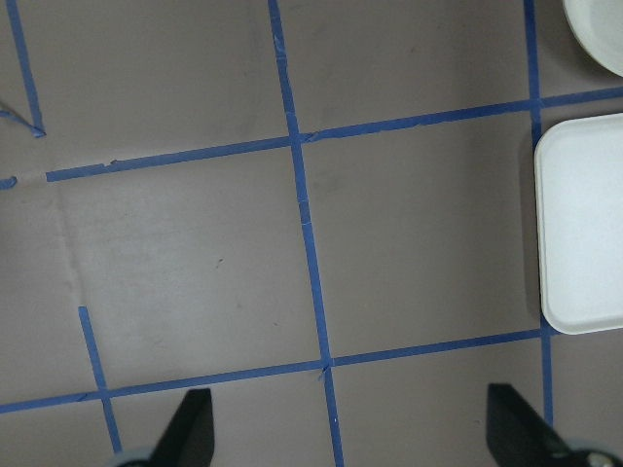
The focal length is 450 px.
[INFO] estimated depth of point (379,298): 47.8 cm
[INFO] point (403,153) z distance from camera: 45.0 cm
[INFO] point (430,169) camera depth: 45.3 cm
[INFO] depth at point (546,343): 49.0 cm
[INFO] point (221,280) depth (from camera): 47.2 cm
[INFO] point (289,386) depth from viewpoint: 49.5 cm
